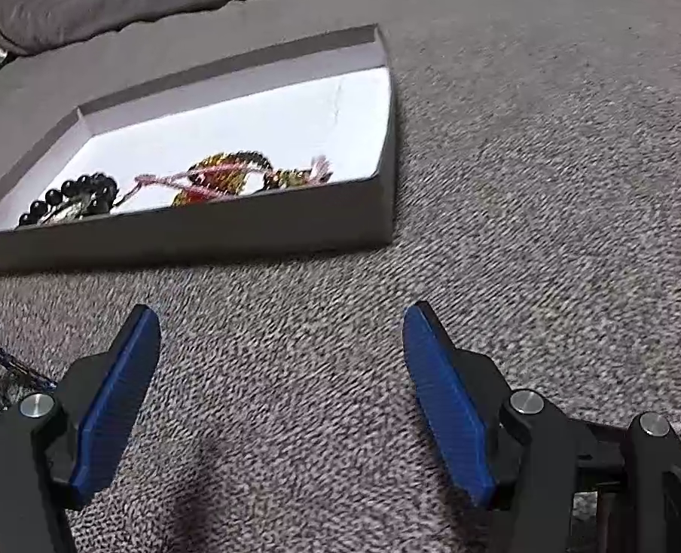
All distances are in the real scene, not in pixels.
- Any idea how far the spot at (474,139) is from the spot at (258,318)?
- Approximately 5.9 in.
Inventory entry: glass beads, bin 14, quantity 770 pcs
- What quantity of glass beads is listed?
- 770 pcs
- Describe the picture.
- A gripper with two blue-padded jaws is over a grey textured fabric surface, near a shallow open box holding beaded jewellery.
- How far apart are the spot at (561,145) and the tray @ (178,244) in real space, point to point?
- Approximately 7.8 in.
- Which object lies further away from the lens, the point @ (622,233) or the tray @ (178,244)?
- The tray.
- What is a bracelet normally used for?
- It is worn around the wrist as decoration.
